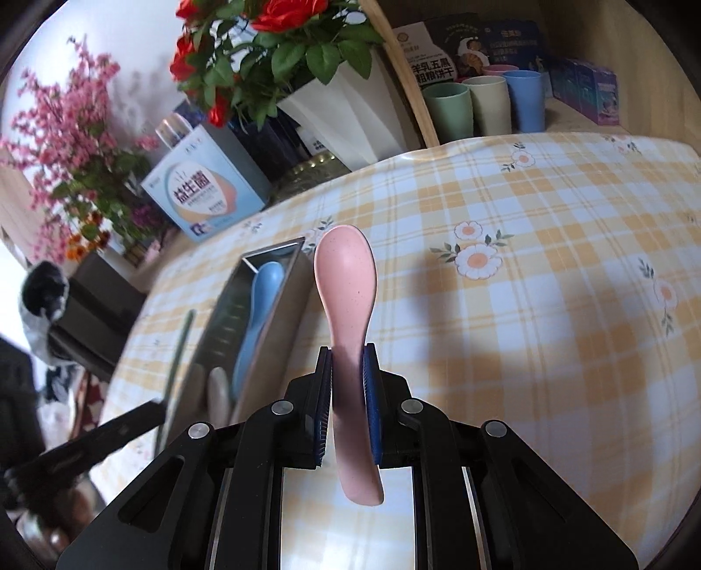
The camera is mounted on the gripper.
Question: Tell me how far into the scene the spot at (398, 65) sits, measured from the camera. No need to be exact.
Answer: around 23 cm

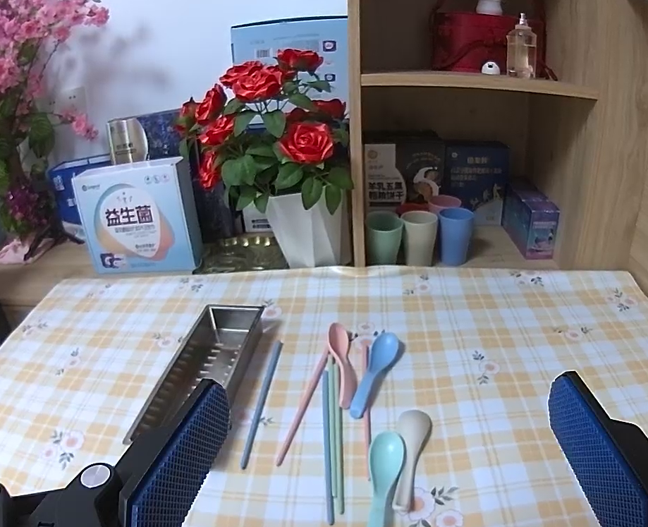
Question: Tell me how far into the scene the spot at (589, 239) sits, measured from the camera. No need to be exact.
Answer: around 72 cm

